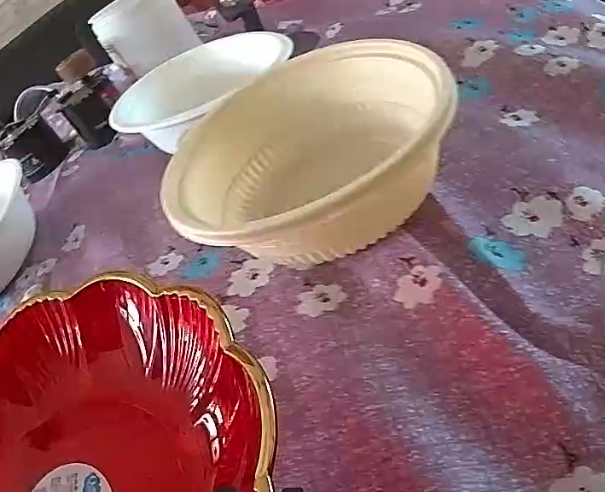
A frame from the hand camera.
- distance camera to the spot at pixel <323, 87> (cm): 28.8
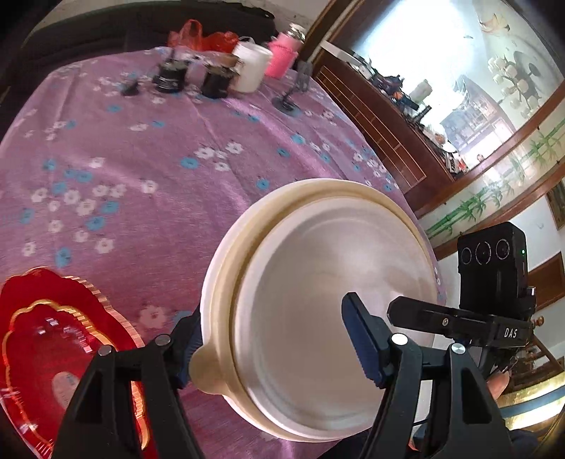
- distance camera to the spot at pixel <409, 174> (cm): 93.1
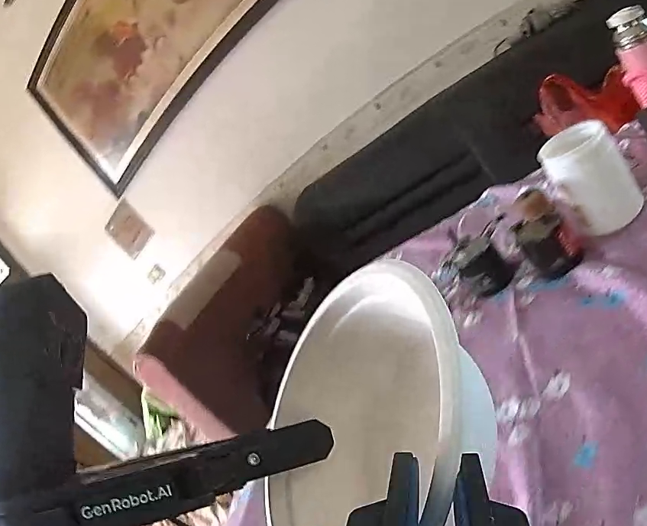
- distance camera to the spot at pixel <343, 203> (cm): 185.3
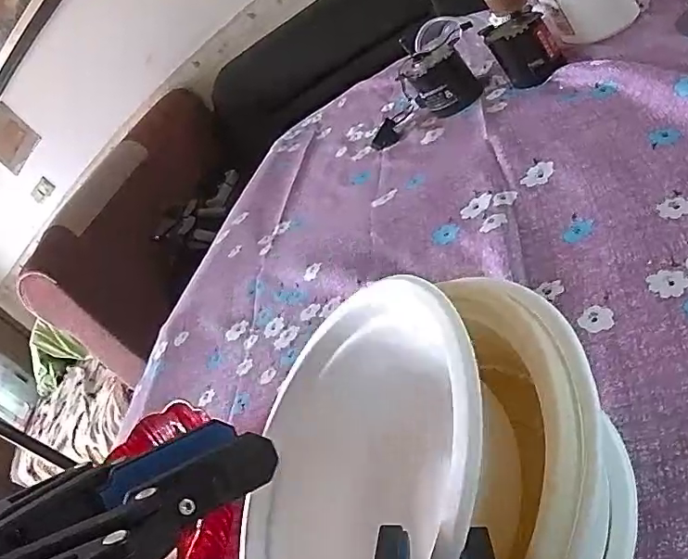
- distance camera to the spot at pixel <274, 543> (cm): 19.1
